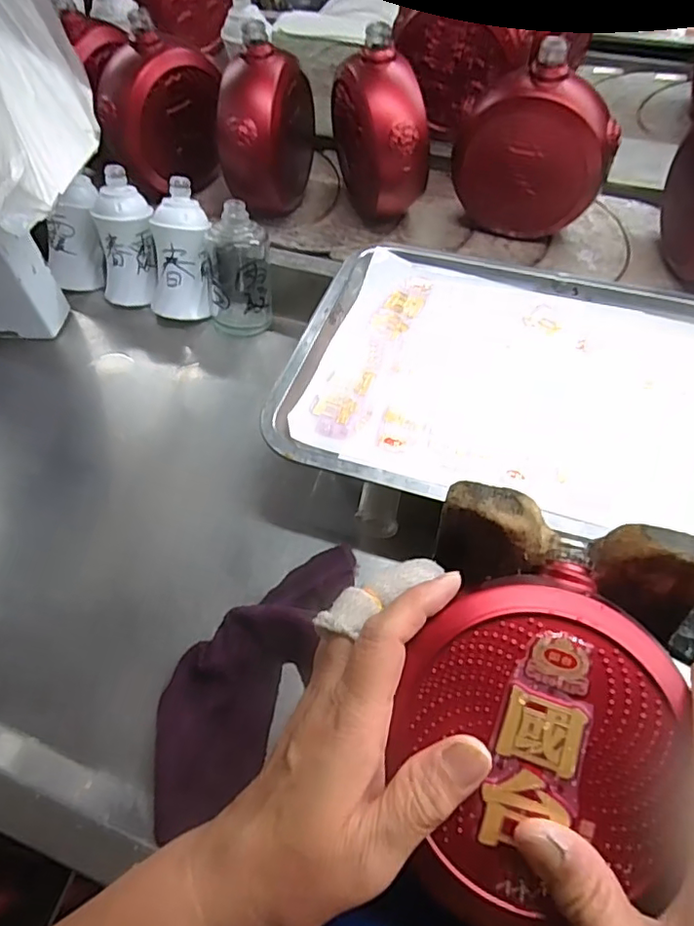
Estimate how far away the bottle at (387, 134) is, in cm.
54.3
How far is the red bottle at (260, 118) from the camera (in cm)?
55.5
